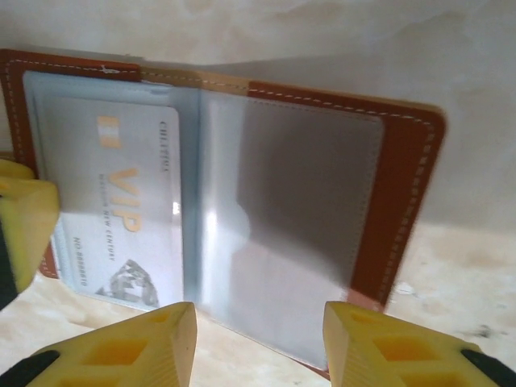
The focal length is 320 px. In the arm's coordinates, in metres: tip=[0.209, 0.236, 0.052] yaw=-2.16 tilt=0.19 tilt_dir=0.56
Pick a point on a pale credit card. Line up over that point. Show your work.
Pale credit card: at (110, 153)
Spot straight below the gripper: (272, 263)
Gap right in the image ≈ -0.061 m
Gap up in the image ≈ 0.040 m
Image right, in the arm's axes = (cos(yaw), sin(yaw)) = (cos(-2.16), sin(-2.16)) = (-0.556, -0.831)
Image up, in the arm's axes = (-sin(yaw), cos(yaw)) = (0.831, -0.556)
Move = gap right × image right + gap up × image up = -0.061 × (-0.556, -0.831) + 0.040 × (0.831, -0.556) = (0.067, 0.028) m
Target = tip + move = (0.209, 0.236) + (0.067, 0.028) = (0.276, 0.264) m
Length of the move = √(0.067² + 0.028²) = 0.073 m
Lined up to begin with (within 0.02 m)? 0.073 ≥ 0.02, so no
